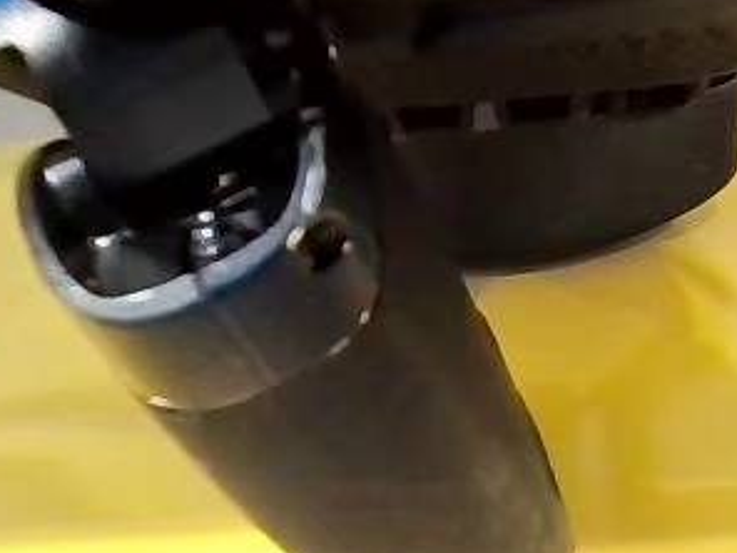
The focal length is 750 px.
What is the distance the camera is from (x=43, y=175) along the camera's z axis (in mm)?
55

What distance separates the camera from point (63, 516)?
12.9 cm

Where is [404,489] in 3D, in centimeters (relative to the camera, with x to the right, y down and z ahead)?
(0.3, 1.8, 6.4)

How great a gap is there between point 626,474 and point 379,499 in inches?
2.73

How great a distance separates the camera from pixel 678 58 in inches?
2.47

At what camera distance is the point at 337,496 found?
0.062 meters

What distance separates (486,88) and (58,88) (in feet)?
0.122

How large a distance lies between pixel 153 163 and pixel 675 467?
0.324 feet

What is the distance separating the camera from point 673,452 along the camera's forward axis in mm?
121

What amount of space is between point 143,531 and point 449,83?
0.295ft

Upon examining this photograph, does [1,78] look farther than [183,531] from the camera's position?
No

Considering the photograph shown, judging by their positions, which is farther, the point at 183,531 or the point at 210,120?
the point at 183,531

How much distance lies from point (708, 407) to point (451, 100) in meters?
0.086

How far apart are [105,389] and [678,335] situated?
4.82 inches

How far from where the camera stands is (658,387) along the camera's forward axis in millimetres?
138

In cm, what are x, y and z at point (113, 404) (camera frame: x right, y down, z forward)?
(-5.1, 2.6, 15.9)

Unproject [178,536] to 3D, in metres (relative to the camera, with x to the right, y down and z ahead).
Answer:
(-0.030, 0.041, 0.121)

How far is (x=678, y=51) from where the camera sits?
6.0cm

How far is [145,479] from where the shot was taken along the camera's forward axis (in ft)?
0.442

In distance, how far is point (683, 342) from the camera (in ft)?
0.495

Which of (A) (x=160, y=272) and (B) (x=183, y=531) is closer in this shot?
(A) (x=160, y=272)
